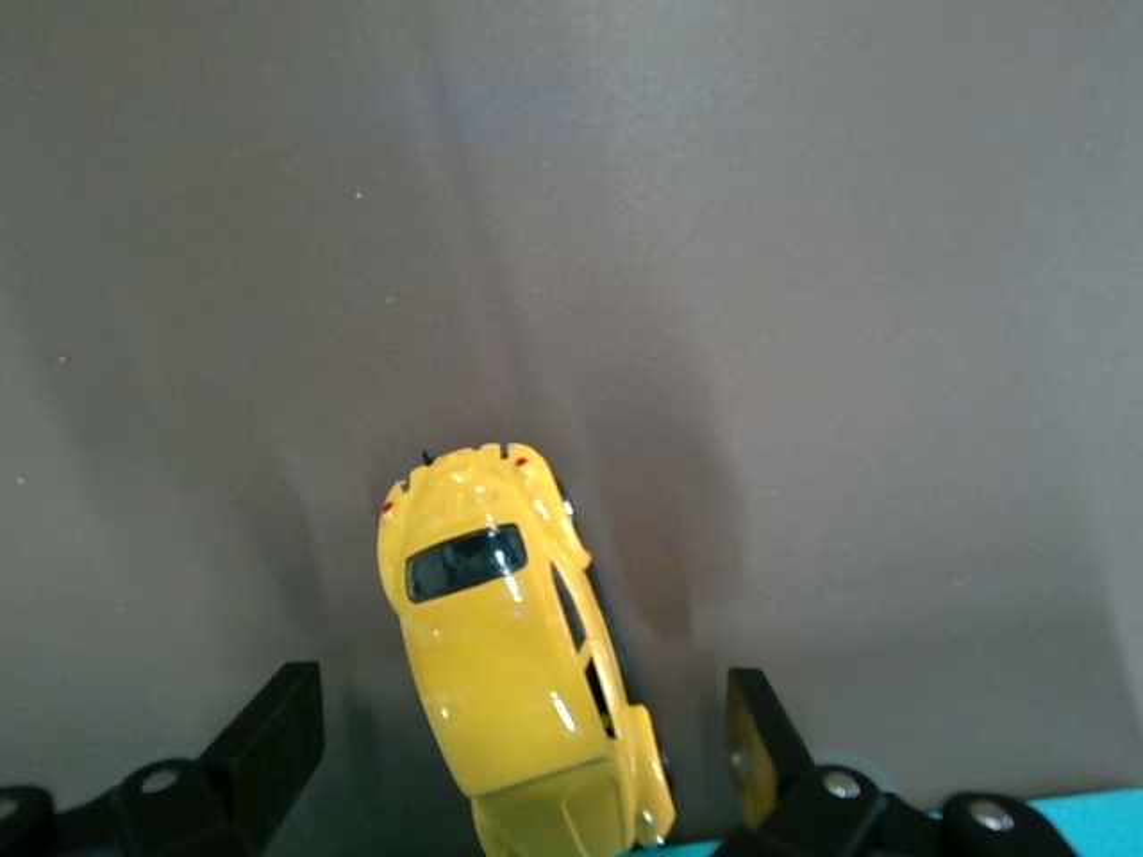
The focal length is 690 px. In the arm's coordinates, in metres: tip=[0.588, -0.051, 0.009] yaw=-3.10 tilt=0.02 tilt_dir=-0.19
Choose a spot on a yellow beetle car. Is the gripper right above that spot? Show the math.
Yellow beetle car: pixel (545, 736)
Spot straight below the gripper: (530, 682)
Offset right in the image ~ 0.004 m
Offset up in the image ~ 0.000 m
Image right, in the arm's axes = (cos(yaw), sin(yaw)) = (cos(-3.10), sin(-3.10)) = (-0.999, -0.042)
Image up, in the arm's axes = (-sin(yaw), cos(yaw)) = (0.042, -0.999)
Move = offset right * image right + offset up * image up = 0.004 * (-0.999, -0.042) + 0.000 * (0.042, -0.999) = (-0.004, 0.000) m
New position = tip + move = (0.588, -0.051) + (-0.004, 0.000) = (0.584, -0.051) m
Length of the move = sqrt((-0.004)**2 + 0.000**2) = 0.004 m
Lined up (within 0.02 m)? 0.004 < 0.02, so yes
